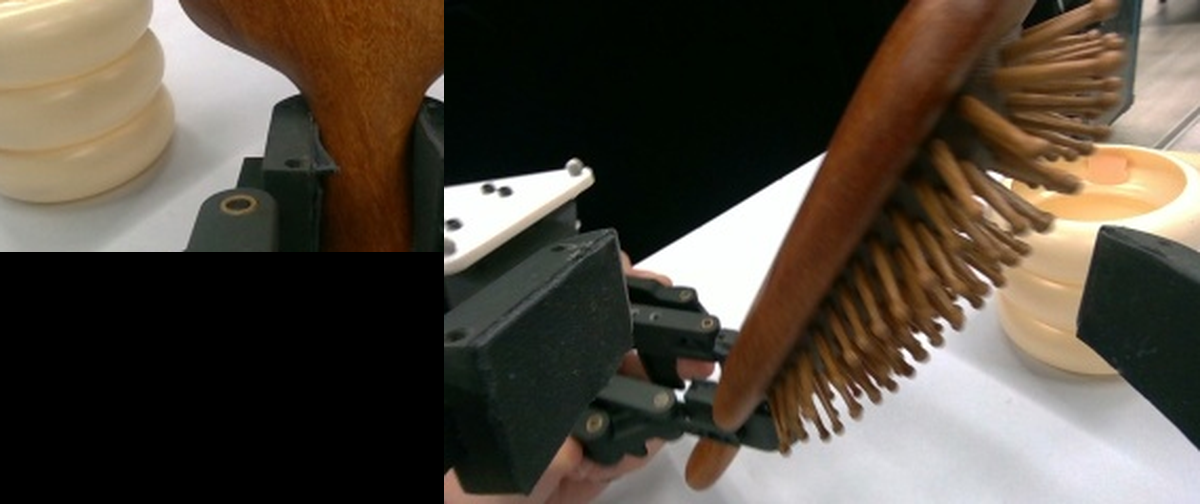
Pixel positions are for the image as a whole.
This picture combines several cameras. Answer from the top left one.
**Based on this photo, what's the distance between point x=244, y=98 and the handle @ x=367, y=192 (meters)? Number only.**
0.229

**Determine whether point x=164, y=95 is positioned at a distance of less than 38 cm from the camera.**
yes

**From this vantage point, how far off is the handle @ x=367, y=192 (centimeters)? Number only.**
8.2

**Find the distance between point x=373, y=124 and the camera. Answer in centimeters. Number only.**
8.1

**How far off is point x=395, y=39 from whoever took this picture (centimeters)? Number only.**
7.5

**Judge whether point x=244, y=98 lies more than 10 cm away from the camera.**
yes

